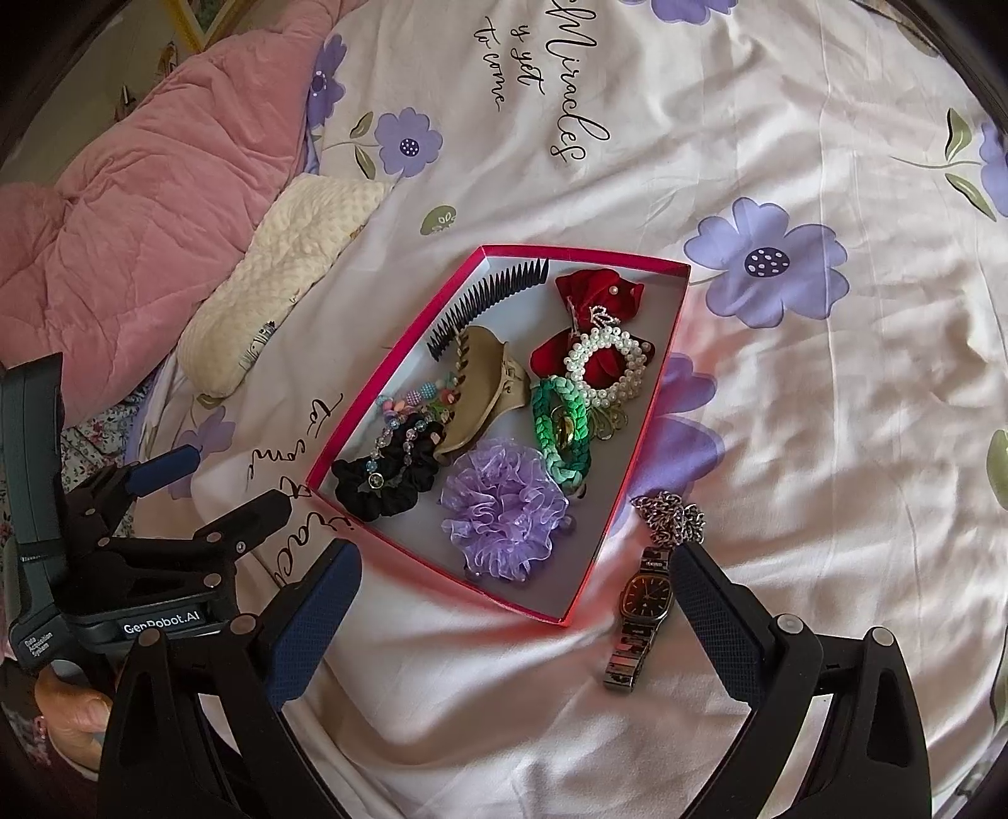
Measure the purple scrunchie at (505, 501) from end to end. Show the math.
Physical size ≈ 7.7 cm
Edges: (477, 573), (525, 446)
Size in pixels = sqrt((525 - 477)^2 + (573 - 446)^2) = 136 px
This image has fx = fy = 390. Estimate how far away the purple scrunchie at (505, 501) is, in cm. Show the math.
Depth = focal length * physical size / size in pixels = 390 * 7.7 / 136 = 22.1 cm
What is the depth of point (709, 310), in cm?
28.8
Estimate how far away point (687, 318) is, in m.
0.292
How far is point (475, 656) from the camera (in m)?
0.178
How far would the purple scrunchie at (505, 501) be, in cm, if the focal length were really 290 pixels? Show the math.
Depth = focal length * physical size / size in pixels = 290 * 7.7 / 136 = 16.4 cm
